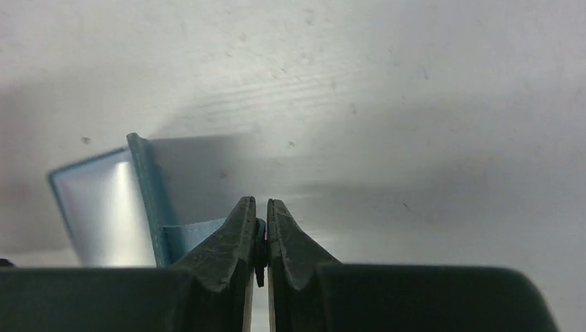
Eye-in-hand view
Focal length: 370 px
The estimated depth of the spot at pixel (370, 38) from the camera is 188 mm.
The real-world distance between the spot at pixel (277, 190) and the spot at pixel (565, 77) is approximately 151 mm.
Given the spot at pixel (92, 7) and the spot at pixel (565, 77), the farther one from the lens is the spot at pixel (92, 7).
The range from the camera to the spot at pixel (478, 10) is 179 mm.
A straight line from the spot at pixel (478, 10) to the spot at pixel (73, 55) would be 229 mm long.
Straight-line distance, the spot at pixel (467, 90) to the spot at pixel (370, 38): 54 mm.
